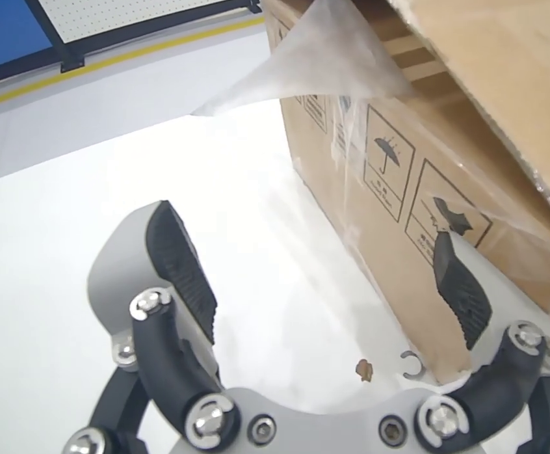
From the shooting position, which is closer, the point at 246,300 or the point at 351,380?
the point at 351,380

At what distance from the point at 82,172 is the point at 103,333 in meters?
0.201

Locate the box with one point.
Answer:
(509, 82)

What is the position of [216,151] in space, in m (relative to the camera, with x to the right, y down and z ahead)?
(-0.064, -0.085, 0.358)

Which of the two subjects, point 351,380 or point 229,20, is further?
point 229,20

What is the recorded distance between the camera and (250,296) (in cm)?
25.6

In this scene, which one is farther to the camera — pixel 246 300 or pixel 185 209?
pixel 185 209

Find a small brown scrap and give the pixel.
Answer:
(363, 369)

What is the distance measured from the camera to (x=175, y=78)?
1.702 m

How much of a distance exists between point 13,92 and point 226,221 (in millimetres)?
2246

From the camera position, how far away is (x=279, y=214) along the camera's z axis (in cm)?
29.6

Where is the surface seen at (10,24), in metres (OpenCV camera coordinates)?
(-1.403, -1.064, 1.706)

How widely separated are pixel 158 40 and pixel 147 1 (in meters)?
0.215

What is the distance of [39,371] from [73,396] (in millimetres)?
38

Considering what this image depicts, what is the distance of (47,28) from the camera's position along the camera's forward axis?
177.7 centimetres

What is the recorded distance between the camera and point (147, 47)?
1.956 metres

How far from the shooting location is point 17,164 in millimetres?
1474

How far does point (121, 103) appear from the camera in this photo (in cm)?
163.3

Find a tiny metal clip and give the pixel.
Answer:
(410, 366)

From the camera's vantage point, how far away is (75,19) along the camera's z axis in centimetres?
178.6
